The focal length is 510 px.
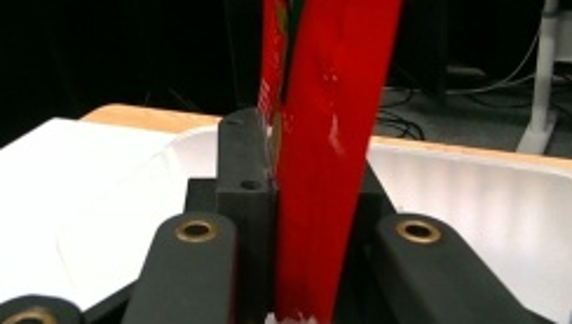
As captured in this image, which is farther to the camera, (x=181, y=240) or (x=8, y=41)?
(x=8, y=41)

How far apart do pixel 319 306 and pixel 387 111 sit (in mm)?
1906

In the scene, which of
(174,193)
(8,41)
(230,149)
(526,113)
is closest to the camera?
(230,149)

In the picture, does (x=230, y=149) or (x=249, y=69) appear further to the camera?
(x=249, y=69)

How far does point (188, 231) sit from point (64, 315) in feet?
0.071

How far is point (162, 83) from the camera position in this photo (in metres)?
1.575

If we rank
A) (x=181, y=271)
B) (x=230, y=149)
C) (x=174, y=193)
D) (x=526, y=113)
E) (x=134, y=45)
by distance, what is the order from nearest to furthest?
(x=181, y=271), (x=230, y=149), (x=174, y=193), (x=134, y=45), (x=526, y=113)

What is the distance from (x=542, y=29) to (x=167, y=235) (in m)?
1.601

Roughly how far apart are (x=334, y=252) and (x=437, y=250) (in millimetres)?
14

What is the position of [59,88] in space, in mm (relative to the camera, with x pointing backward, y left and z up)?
(-1351, 629, 205)

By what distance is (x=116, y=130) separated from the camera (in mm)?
559

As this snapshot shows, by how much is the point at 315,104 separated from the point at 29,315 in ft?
0.144

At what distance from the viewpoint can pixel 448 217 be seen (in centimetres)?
27.5

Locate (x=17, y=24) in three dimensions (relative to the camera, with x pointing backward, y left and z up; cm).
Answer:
(-121.1, 68.1, 34.8)

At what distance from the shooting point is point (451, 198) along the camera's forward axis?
0.270m

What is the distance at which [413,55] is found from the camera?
1.688m

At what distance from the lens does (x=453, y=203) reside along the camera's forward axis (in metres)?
0.271

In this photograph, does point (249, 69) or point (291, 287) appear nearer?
point (291, 287)

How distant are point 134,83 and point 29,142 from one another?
107.7cm

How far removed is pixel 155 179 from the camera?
309mm

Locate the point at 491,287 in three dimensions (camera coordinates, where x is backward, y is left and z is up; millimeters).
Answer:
(-66, -25, -15)

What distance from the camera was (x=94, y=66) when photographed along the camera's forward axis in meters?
1.461

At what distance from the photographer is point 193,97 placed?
1651 mm
